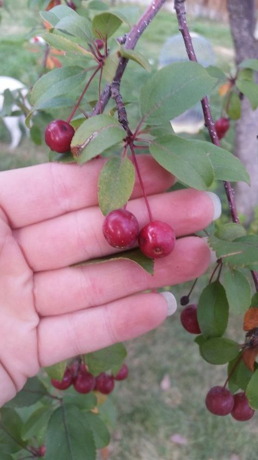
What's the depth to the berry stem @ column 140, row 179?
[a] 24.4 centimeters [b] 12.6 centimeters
[a] 24.4 centimeters
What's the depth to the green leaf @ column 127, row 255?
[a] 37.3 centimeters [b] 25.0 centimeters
[b] 25.0 centimeters
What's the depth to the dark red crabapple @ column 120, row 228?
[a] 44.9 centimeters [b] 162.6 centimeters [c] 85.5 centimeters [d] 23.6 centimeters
[d] 23.6 centimeters
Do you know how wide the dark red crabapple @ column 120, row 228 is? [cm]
1.3 centimeters
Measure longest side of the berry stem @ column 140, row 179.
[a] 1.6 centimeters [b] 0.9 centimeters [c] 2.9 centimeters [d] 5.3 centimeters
[c] 2.9 centimeters
